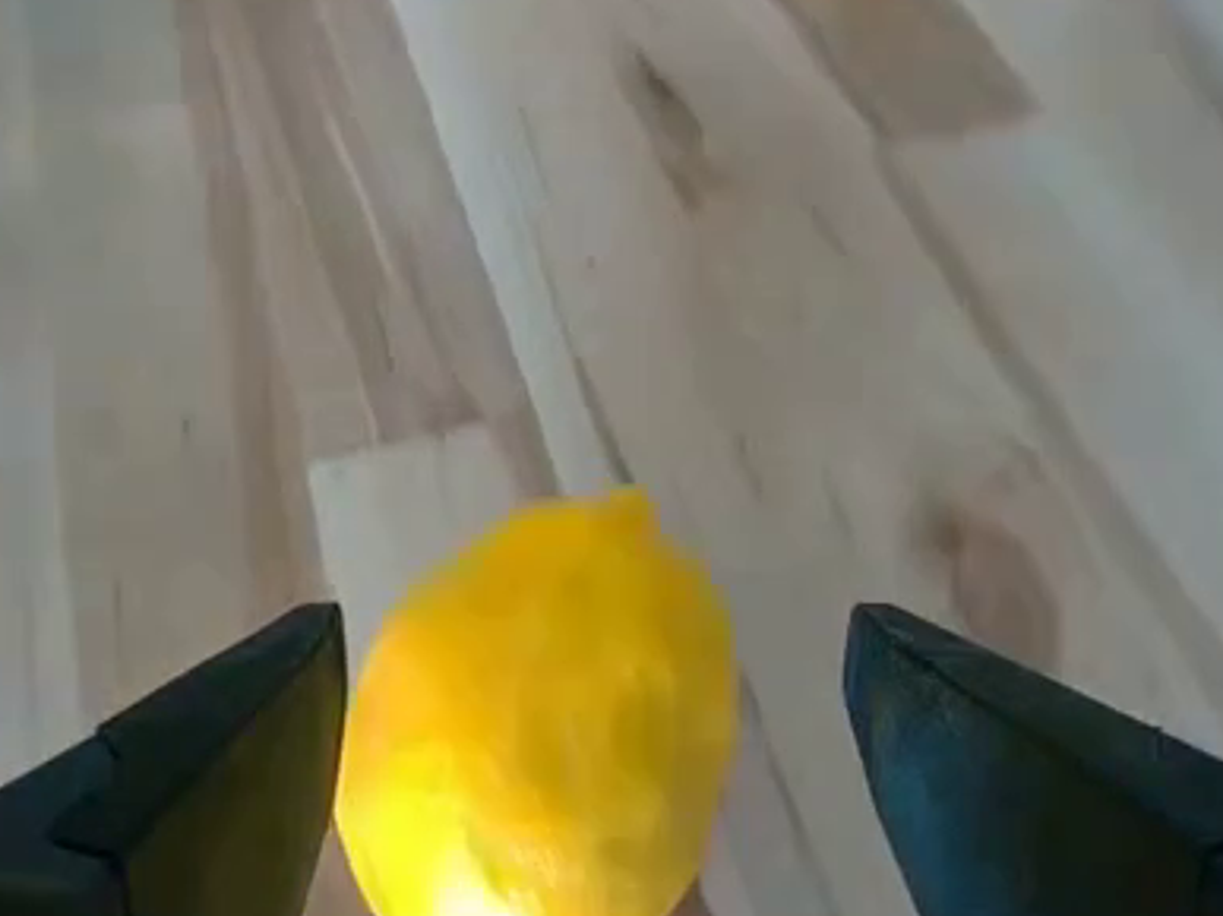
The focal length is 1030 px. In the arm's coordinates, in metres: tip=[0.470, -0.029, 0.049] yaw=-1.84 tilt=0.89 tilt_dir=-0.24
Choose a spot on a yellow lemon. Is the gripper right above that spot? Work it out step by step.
Yellow lemon: at (541, 718)
Going straight down, the gripper lands at: (607, 691)
Error right in the picture ≈ -0.007 m
Error up in the picture ≈ -0.003 m
Picture right, in the arm's axes = (cos(yaw), sin(yaw)) = (cos(-1.84), sin(-1.84)) = (-0.266, -0.964)
Picture up, in the arm's axes = (-sin(yaw), cos(yaw)) = (0.964, -0.266)
Move = error right × picture right + error up × picture up = -0.007 × (-0.266, -0.964) + (-0.003) × (0.964, -0.266) = (-0.001, 0.008) m
Target = tip + move = (0.470, -0.029) + (-0.001, 0.008) = (0.469, -0.021) m
Distance to move = √((-0.001)² + 0.008²) = 0.008 m
Lined up (within 0.02 m)? 0.008 < 0.02, so yes
